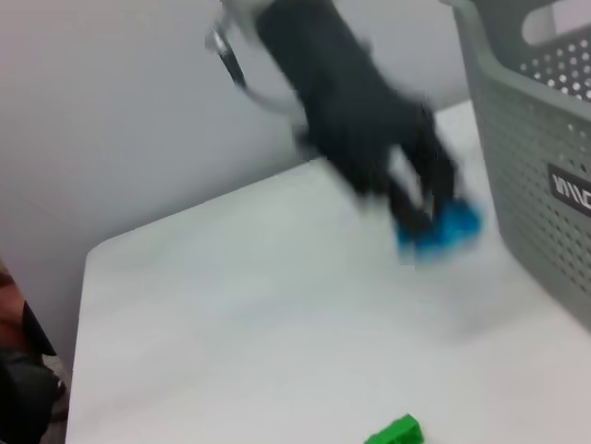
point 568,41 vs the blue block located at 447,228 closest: the blue block located at 447,228
